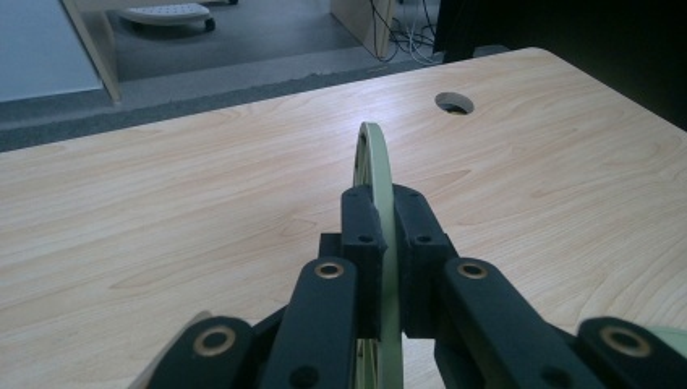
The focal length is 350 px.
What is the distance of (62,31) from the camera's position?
1.116 metres

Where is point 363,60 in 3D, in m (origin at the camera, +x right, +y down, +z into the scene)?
(0.094, -0.633, 1.660)

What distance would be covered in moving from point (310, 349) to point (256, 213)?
25.9 cm

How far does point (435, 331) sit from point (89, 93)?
1592 millimetres

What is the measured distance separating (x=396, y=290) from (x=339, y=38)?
1907 mm

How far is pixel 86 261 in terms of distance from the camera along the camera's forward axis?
10.22 inches

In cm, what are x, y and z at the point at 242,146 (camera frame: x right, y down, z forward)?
(-10.3, -4.9, 35.6)

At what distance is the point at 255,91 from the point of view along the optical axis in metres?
1.426

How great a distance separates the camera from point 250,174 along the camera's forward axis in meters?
0.331

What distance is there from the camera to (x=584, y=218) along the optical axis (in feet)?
1.082

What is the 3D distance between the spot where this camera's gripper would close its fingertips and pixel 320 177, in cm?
22.6

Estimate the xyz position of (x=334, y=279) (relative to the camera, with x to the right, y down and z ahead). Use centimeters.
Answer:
(-0.2, 1.7, 6.9)

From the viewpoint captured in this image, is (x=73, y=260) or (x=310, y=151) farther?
(x=310, y=151)

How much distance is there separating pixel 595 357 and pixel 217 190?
30.3cm

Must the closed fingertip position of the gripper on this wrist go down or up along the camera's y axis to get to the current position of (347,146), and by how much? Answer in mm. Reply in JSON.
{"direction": "up", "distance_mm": 58}

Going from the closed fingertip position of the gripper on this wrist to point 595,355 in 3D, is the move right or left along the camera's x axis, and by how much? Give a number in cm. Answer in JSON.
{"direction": "right", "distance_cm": 2.9}

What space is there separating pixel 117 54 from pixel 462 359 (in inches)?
74.82

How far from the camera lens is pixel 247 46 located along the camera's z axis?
1.674 meters

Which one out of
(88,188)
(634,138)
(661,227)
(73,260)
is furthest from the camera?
(634,138)

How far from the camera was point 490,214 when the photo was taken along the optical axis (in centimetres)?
32.2

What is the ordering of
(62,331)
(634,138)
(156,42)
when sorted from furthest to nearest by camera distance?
(156,42), (634,138), (62,331)

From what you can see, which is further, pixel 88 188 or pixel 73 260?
pixel 88 188

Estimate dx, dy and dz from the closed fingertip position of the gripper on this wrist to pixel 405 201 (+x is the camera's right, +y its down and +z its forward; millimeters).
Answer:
(8, -5, -15)

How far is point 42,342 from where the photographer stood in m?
0.221

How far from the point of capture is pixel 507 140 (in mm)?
399

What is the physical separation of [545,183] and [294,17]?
190.2 cm

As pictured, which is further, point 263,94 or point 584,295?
point 263,94
